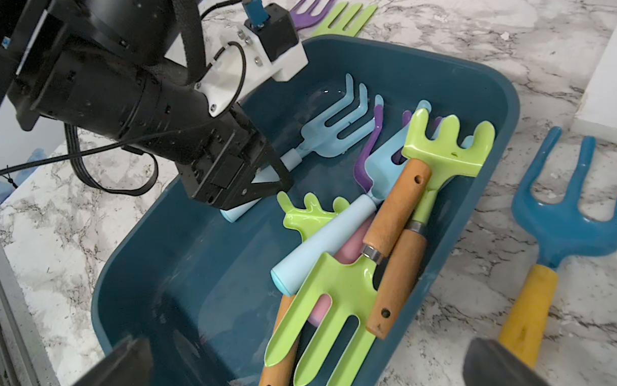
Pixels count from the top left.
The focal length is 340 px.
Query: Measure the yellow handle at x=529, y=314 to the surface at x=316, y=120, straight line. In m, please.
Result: 0.257
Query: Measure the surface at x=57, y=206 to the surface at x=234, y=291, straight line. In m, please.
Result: 0.360
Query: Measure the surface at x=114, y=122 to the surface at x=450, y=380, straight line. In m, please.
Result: 0.277
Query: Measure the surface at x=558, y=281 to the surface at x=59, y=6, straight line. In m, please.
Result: 0.350
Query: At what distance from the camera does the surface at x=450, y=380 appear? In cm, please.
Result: 25.0
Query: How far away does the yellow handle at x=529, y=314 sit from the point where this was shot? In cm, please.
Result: 23.5
